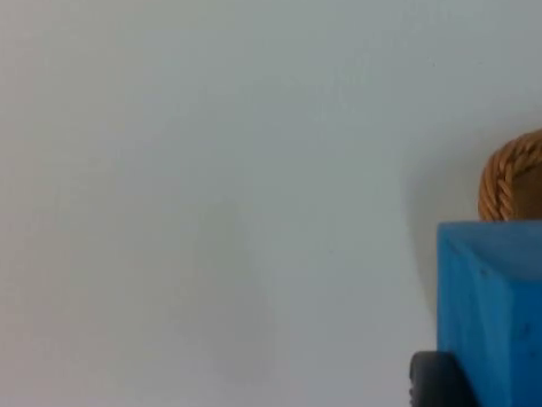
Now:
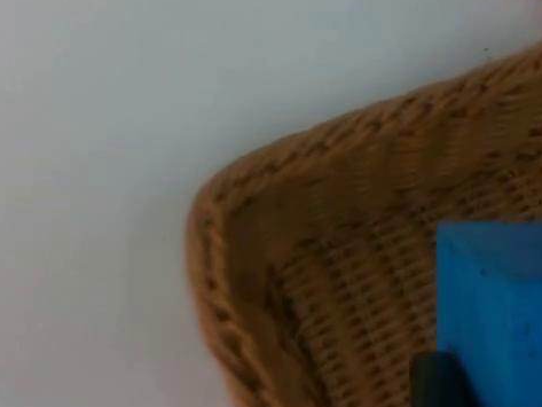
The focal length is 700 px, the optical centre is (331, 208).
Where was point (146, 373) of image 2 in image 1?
[417, 297]
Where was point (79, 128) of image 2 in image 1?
[385, 110]
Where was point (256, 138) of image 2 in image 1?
[519, 134]
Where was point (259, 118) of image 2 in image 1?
[523, 119]
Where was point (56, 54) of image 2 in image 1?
[375, 54]
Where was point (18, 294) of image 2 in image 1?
[332, 222]
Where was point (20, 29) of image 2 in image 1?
[351, 33]
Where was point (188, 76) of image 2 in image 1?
[470, 80]
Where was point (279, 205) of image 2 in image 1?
out of view
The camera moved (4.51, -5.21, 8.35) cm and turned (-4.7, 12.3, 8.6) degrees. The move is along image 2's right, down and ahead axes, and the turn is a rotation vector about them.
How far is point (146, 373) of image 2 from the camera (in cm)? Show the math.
Same point in image 1: (417, 297)
Lens distortion: small
Corrected for the turn = (417, 297) rotated by (4.7, -12.3, -8.6) degrees = (274, 236)
Parallax in y = 236 - 373 = -137 px
Pixels from centre = 236 - 208 = 28 px
Depth = (focal length × move down - pixels from centre × move ahead) / parallax = (700 × (-5.21) - 28 × 8.35) / (-137) = (-3647 - 233.8) / (-137) = -3880.8 / (-137) = 28.3 cm
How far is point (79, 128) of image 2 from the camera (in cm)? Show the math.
Same point in image 1: (385, 110)
Lens distortion: small
Corrected for the turn = (385, 110) rotated by (4.7, -12.3, -8.6) degrees = (214, 54)
Parallax in x = 214 - 79 = 135 px
Pixels from centre = 214 - 331 = -117 px
Depth = (focal length × move right - pixels from centre × move ahead) / parallax = (700 × 4.51 - (-117) × 8.35) / 135 = (3157 - (-976.95)) / 135 = 4133.95 / 135 = 30.6 cm
